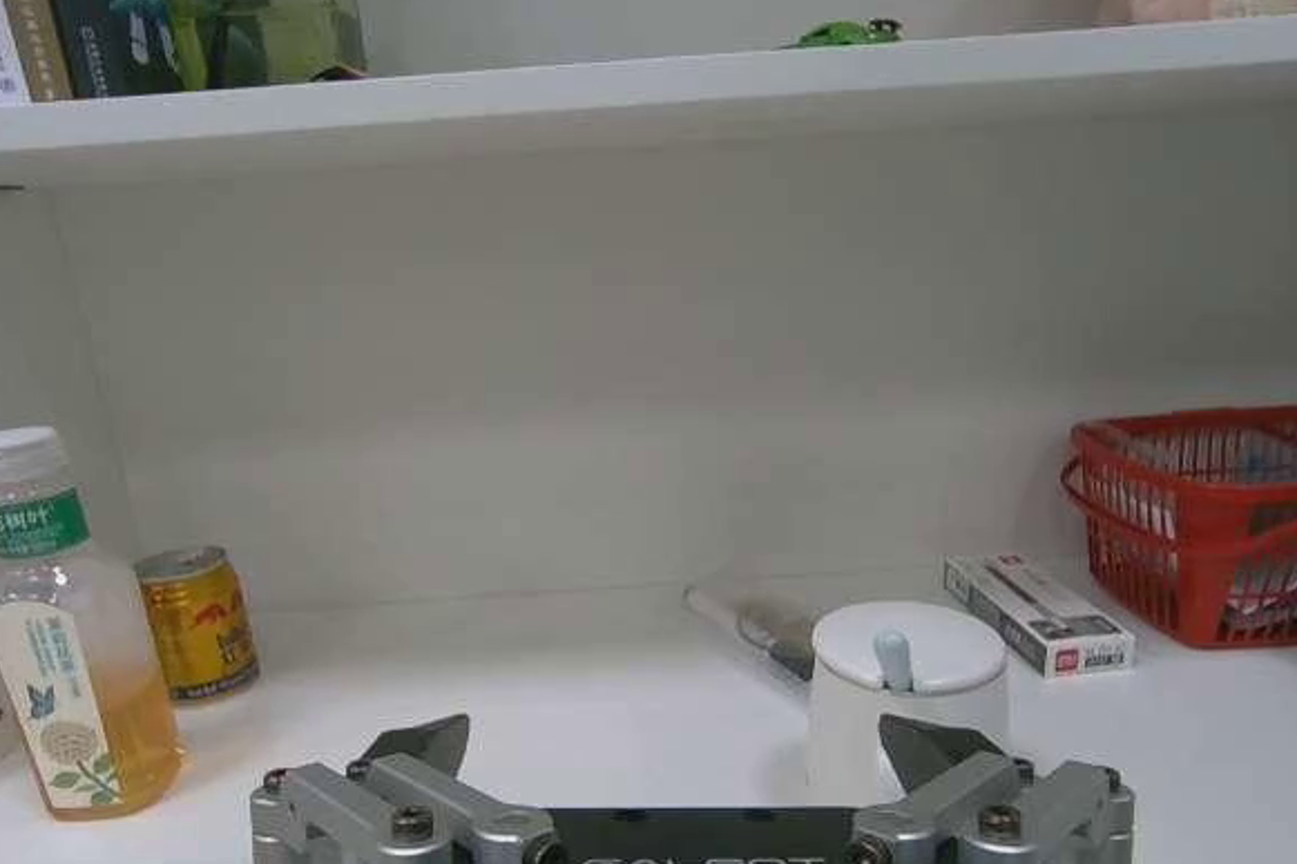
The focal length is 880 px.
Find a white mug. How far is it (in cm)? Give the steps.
Location: (907, 697)
Endpoints: (809, 703), (1007, 703)
Apparent size = 1007 - 809 = 198 px
Physical size: about 8.5 cm
Distance = focal length * physical size / apparent size = 880 * 8.5 / 198 = 37.8 cm
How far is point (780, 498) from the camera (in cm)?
69.4
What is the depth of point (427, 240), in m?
0.623
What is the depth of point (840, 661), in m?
0.381
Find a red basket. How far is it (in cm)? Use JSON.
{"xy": [1219, 521], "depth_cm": 51.5}
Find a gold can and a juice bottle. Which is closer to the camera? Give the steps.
Gold can: pixel (195, 621), depth: about 55.5 cm
Juice bottle: pixel (54, 630), depth: about 42.7 cm
Compare the depths: 42.7 < 55.5
Answer: juice bottle
